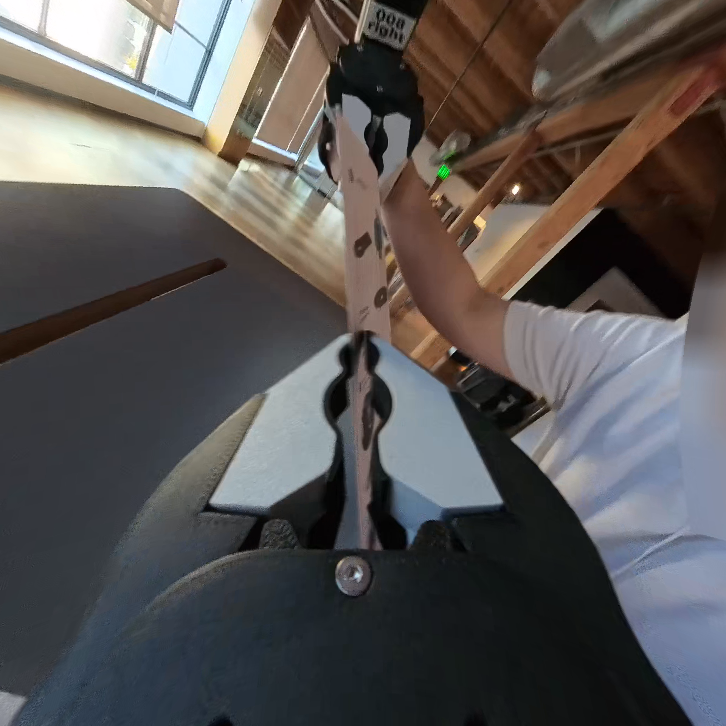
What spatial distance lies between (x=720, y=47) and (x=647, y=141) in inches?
16.63

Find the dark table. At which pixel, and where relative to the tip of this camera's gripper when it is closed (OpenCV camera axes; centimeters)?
(118, 353), offset (-19.5, 0.7, 9.1)

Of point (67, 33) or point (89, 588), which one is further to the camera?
point (67, 33)

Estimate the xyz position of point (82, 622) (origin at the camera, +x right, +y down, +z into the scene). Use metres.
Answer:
(-0.125, 0.116, 0.136)

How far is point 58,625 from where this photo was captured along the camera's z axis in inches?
5.30

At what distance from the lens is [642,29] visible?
1.706 meters

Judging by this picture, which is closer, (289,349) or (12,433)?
(12,433)

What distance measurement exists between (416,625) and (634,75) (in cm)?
362.9

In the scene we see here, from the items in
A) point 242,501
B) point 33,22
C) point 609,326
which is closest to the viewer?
point 242,501

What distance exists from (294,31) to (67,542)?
7.300 meters

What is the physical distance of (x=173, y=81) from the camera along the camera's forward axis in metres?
4.301

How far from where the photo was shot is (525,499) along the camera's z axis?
2.57 inches

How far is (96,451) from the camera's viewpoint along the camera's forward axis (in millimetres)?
189

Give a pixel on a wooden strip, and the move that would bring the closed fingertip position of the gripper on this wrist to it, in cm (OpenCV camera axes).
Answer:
(110,306), offset (-22.8, -3.7, 12.3)

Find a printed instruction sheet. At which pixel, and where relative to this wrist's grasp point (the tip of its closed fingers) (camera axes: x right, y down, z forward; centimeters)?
(365, 255), offset (0.2, -3.4, -1.5)

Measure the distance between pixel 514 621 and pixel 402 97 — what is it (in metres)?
0.350

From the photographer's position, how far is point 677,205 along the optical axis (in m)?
3.492

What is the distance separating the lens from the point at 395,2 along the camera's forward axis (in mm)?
232

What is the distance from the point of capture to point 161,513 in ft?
0.208

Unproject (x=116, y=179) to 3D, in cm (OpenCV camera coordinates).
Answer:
(-205.7, -153.3, 254.3)
